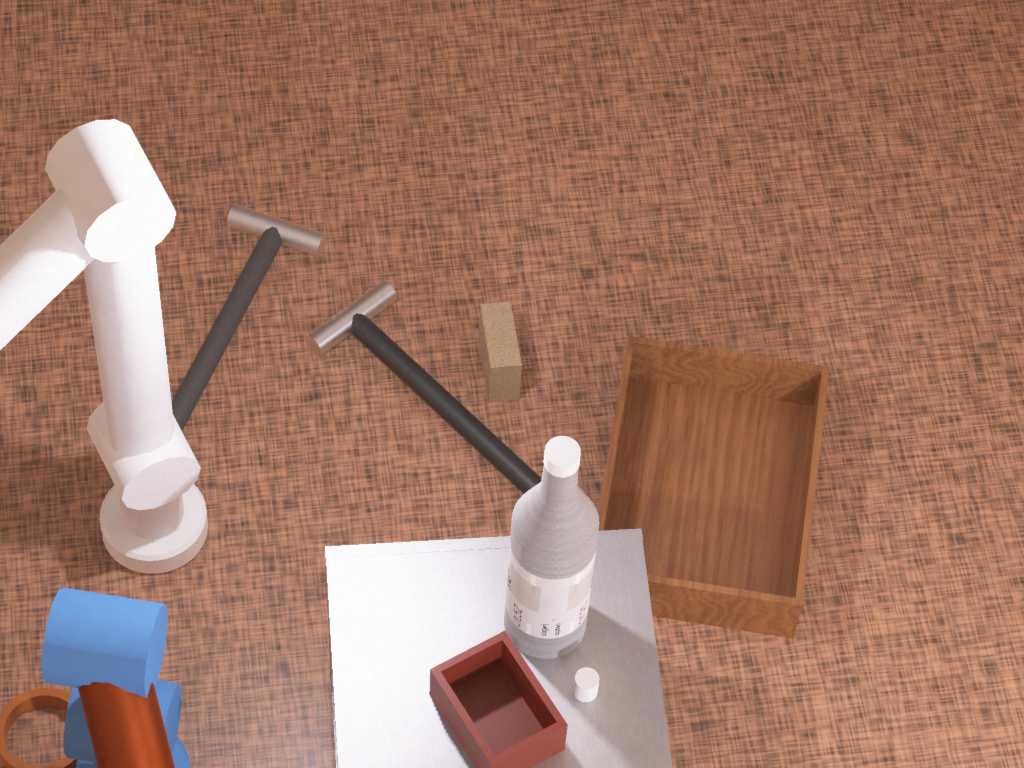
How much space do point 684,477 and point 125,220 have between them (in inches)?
31.80

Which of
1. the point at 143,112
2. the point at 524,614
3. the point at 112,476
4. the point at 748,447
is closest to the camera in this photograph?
the point at 524,614

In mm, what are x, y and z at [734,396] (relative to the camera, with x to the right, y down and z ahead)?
(242, 14, 2925)

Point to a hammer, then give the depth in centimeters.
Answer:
[417,379], 289.6 centimeters

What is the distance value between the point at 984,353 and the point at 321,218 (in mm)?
755

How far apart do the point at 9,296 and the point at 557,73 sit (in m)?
1.036

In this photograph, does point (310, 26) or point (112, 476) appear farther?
point (310, 26)

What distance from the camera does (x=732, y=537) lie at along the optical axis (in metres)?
2.828

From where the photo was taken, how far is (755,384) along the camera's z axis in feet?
9.532

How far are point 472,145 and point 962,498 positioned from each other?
2.294 ft

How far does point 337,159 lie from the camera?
3.085 m

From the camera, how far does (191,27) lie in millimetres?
3183

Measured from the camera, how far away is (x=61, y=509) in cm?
281.9

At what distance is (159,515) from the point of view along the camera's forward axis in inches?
107.41

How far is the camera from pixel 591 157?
3.101 metres

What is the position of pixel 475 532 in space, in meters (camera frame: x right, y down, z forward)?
(-0.038, 0.156, 2.823)

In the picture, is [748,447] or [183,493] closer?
[183,493]

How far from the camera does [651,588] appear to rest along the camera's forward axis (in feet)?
8.954
